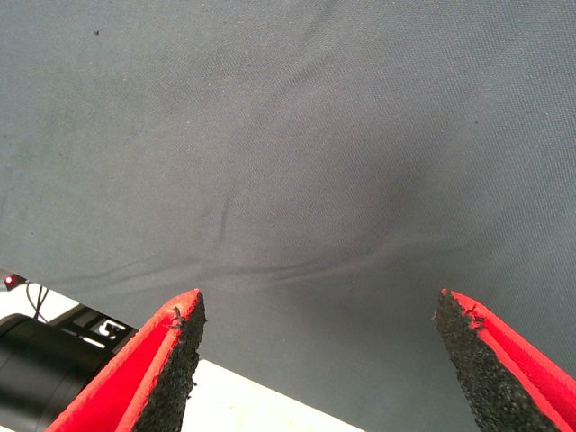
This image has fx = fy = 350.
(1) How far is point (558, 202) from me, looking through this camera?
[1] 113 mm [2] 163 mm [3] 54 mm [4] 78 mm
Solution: 2
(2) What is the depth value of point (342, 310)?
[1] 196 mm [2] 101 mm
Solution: 1
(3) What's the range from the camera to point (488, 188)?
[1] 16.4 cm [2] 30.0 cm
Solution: 1
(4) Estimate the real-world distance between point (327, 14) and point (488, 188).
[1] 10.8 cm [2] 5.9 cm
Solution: 1
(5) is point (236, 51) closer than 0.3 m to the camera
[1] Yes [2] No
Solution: 1
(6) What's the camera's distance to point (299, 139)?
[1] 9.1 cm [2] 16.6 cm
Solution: 2
